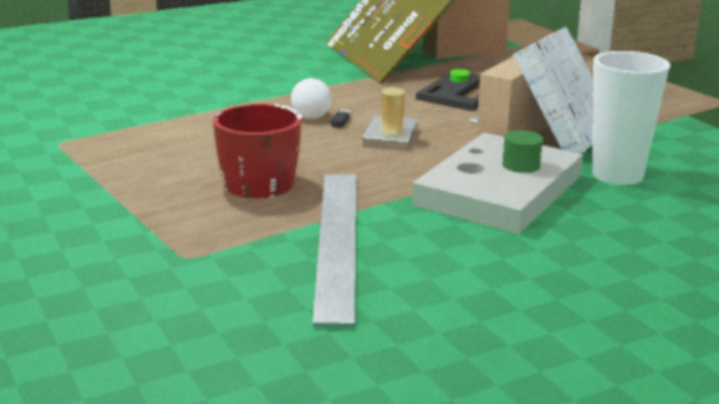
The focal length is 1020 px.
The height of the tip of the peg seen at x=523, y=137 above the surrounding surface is 27 mm.
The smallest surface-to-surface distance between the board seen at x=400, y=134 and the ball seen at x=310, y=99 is 50 mm.
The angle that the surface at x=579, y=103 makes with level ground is 55°.
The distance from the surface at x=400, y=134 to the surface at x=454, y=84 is 179 mm.
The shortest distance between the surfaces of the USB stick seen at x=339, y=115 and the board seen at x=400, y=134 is 28 mm.
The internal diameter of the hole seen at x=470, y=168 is 26 mm.
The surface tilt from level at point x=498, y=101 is 90°.
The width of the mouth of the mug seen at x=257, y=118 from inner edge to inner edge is 72 mm.
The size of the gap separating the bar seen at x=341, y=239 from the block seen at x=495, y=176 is 50 mm.
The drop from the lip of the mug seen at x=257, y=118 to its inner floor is 58 mm.
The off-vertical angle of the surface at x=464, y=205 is 0°.
